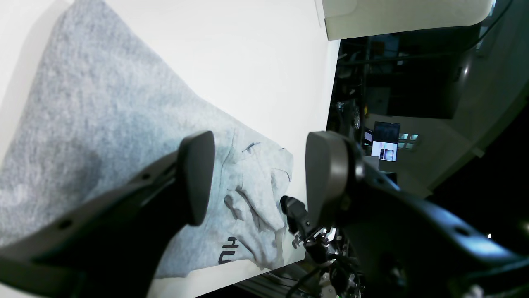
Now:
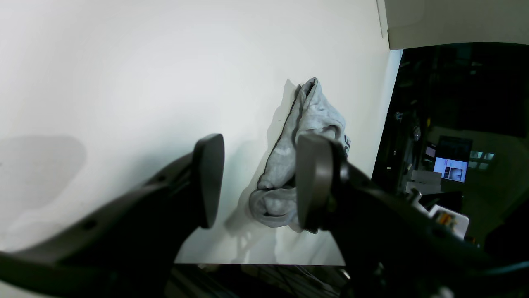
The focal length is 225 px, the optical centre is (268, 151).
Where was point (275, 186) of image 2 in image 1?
hidden
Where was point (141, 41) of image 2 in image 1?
out of view
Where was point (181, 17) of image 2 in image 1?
out of view
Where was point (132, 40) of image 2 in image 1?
out of view
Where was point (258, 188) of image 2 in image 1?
hidden
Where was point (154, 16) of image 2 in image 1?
out of view
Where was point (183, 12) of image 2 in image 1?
out of view
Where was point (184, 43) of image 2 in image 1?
out of view
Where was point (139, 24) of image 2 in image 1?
out of view
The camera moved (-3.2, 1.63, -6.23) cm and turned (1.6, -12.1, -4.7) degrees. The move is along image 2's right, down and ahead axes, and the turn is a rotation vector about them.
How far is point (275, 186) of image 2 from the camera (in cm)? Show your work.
In image 1: hidden, so can't triangulate
Depth by eye ≈ 32.2 cm
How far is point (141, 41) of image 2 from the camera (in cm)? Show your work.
In image 1: out of view, so can't triangulate
Depth by eye ≈ 18.7 cm
